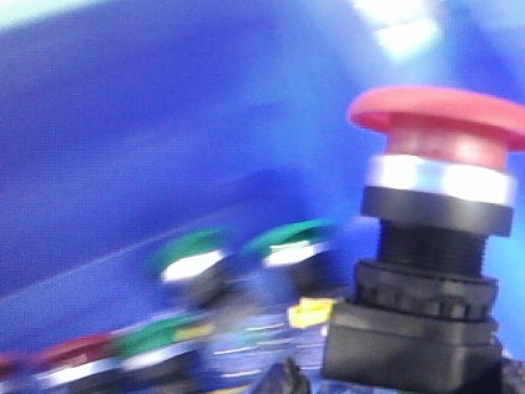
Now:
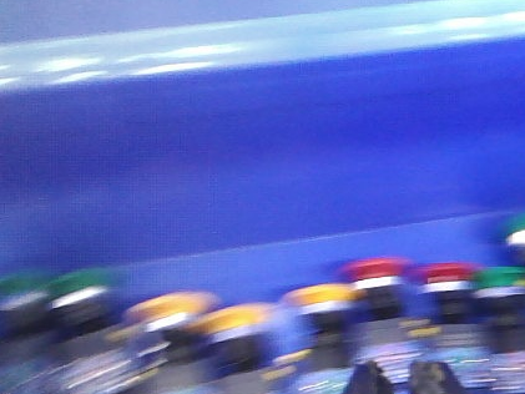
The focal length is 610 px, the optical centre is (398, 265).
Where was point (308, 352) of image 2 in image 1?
out of view
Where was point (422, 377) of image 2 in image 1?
on the gripper
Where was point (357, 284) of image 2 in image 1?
out of view
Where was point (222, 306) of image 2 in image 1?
out of view
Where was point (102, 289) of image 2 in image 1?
out of view
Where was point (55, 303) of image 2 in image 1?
out of view
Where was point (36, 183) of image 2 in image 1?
out of view
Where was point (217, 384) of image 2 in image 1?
out of view
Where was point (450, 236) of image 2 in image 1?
[98, 285]
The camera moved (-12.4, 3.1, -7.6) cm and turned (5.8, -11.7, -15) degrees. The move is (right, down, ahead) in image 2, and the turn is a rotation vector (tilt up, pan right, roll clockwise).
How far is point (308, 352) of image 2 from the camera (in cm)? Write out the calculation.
Same point in image 1: out of view, so can't triangulate
Depth ≈ 34.5 cm
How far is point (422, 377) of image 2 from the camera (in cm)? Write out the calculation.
Same point in image 1: it moves with the camera, so can't triangulate
Depth ≈ 11.7 cm
